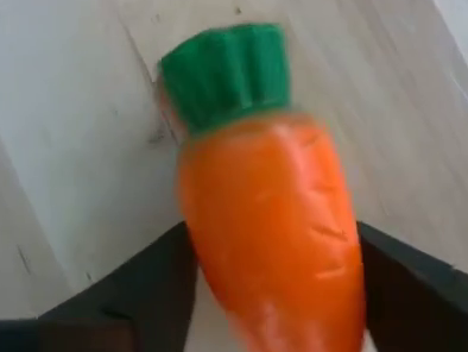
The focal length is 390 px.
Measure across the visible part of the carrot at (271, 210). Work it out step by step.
Physical span: about 3.7 cm
Edge pixels: (191, 233), (346, 189)
Span in pixels = sqrt((346 - 191)^2 + (233 - 189)^2) = 161 px
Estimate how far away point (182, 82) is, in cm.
9.5
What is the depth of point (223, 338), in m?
0.112
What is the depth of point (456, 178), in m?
0.118
